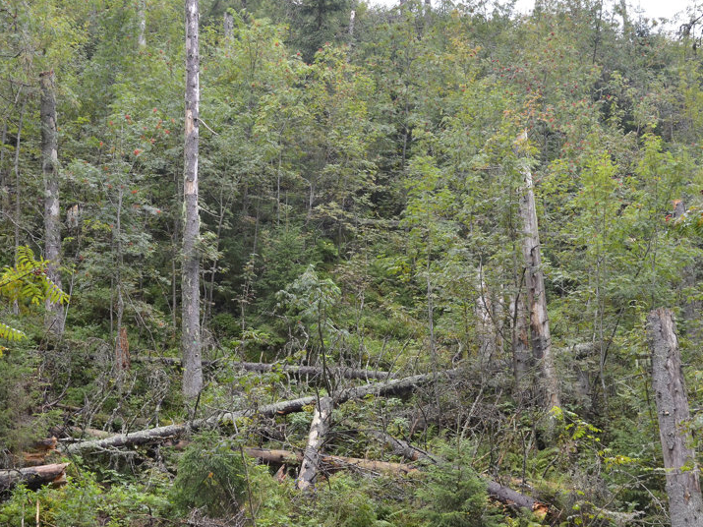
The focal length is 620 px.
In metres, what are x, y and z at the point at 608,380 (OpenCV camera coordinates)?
(4.91, 2.23, 11.62)

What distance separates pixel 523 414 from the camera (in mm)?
10284

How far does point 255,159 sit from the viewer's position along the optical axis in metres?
15.8

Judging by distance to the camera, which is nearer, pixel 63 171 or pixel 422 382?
pixel 422 382

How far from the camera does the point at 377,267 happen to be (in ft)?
55.6

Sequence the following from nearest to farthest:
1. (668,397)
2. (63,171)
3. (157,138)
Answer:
1. (668,397)
2. (63,171)
3. (157,138)

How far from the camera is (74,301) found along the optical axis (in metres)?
14.5

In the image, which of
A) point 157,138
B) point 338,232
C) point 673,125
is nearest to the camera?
point 157,138

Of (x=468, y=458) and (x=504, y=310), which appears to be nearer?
(x=468, y=458)

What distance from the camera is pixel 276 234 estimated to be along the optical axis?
52.7 ft

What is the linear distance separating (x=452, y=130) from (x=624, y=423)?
7417 millimetres

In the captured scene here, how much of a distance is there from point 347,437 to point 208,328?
5839 millimetres

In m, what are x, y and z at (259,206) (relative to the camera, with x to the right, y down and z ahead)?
(-2.47, -1.50, 16.83)

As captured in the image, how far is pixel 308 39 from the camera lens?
2460 cm

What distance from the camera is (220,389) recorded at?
878 cm

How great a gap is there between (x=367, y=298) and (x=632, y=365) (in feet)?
22.7

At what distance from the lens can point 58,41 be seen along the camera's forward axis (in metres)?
13.6

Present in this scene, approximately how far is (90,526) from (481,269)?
7555 millimetres

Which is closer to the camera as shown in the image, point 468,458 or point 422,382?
point 468,458

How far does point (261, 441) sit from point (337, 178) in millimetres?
10122

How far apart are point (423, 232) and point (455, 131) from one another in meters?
3.15

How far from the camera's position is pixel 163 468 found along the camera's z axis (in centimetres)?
840

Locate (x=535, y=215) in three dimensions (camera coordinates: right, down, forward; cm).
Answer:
(355, -92, 1188)
